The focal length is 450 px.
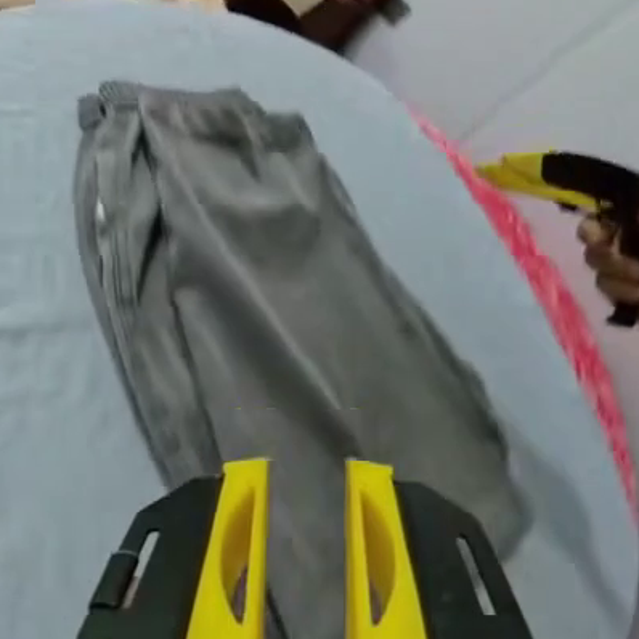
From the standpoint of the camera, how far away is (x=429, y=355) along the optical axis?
1.960 feet

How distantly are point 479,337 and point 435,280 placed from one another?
0.427ft

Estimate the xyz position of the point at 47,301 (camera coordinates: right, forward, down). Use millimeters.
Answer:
(-249, 384, -32)

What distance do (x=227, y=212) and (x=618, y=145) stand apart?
4.575ft

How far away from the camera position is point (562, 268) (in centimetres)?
146.7

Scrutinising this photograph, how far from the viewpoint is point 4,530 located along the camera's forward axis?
9.94 inches

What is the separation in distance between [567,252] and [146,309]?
1.46m

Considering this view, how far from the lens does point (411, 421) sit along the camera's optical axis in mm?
544

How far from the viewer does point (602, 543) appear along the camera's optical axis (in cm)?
74.2

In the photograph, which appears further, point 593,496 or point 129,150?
point 593,496

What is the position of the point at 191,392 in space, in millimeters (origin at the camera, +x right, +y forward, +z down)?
(-111, 382, 60)

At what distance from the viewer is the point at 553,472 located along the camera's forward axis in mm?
737

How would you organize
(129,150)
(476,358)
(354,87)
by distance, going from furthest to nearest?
(354,87)
(476,358)
(129,150)

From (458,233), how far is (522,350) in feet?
0.99

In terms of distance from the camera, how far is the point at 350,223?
2.123 feet

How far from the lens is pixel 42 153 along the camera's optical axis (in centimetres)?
49.0

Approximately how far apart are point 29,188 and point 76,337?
0.684ft

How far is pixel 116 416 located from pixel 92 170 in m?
0.29

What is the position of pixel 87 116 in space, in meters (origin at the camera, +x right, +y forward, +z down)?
(-0.293, 0.549, -0.290)

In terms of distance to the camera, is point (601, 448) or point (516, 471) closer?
point (516, 471)

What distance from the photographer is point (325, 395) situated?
0.47 meters

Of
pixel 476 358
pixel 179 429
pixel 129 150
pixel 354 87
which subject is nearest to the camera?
pixel 179 429
